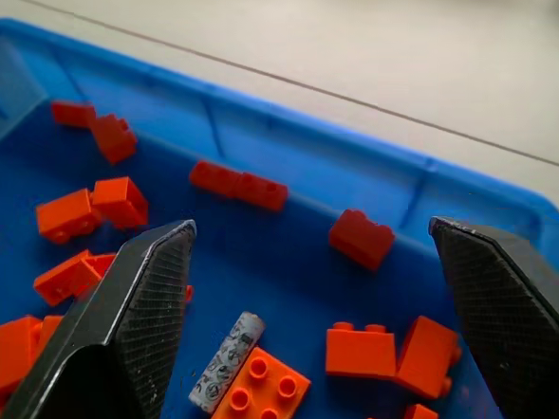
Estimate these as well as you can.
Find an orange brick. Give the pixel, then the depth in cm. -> [256, 394], 16.6 cm
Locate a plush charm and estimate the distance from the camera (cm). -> I'd need a view that shows the plush charm, and this one doesn't.
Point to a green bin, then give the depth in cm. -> This photo doesn't show any green bin.
